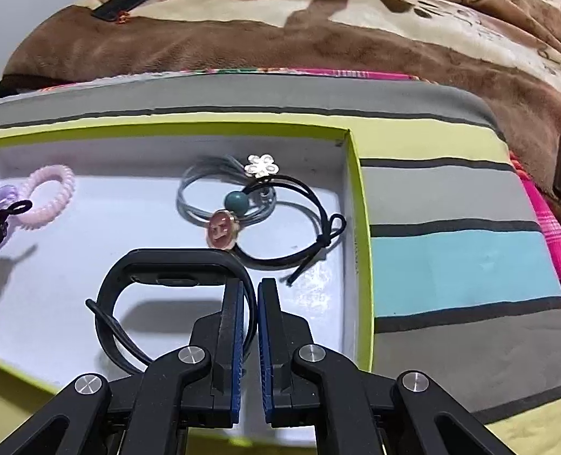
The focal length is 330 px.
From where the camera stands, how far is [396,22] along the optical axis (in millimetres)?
507

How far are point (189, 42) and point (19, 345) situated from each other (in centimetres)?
46.2

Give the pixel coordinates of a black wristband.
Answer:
(168, 270)

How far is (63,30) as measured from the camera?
0.518 meters

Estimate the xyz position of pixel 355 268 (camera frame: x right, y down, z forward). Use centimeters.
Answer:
(3.3, 1.8, 14.2)

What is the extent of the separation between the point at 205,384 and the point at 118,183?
0.546 feet

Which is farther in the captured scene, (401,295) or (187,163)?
(187,163)

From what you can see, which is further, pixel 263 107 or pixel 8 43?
pixel 8 43

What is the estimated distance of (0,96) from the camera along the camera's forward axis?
0.590m

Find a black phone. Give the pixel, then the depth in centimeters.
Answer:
(122,2), 59.9 centimeters

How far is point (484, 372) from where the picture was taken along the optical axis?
4.80 inches

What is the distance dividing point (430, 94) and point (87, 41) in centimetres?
63.4

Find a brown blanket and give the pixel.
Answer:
(330, 15)

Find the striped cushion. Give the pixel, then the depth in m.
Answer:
(465, 254), 0.159 m

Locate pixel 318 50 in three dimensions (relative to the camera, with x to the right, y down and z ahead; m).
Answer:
(0.062, -0.258, 0.438)

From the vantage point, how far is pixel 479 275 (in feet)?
0.496

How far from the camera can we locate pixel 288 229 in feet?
0.569

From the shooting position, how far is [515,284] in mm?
146

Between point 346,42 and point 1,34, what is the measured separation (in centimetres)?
141.3

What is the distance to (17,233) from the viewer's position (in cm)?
17.2
